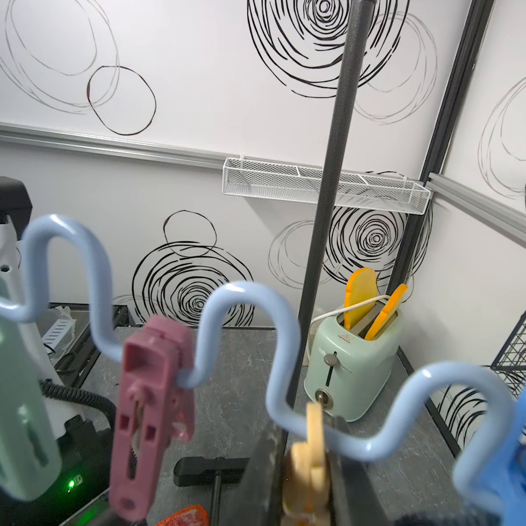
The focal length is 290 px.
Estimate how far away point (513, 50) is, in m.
0.526
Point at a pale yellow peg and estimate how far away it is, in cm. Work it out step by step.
Position in the image: (313, 437)
Edges: (286, 464), (328, 464)
Span in the image = 328 − 286 = 42 px
True span ≈ 1.1 cm
Distance from the camera = focal length × true span ÷ span in the image = 290 × 1.1 ÷ 42 = 7.6 cm
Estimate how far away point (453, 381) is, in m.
0.070
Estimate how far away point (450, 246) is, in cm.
67.1
